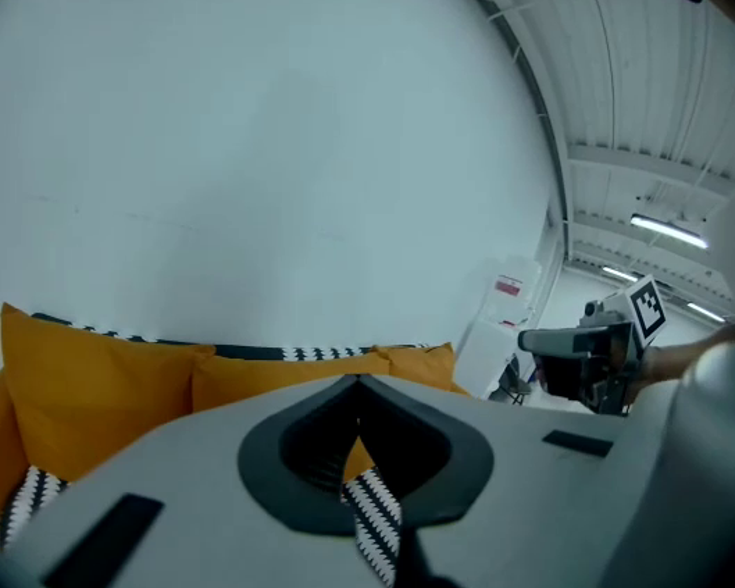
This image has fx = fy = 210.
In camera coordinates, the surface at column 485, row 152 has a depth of 35 inches.
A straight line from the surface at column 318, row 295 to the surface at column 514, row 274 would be 50 inches long.
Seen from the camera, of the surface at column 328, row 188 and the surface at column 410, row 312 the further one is the surface at column 410, row 312.
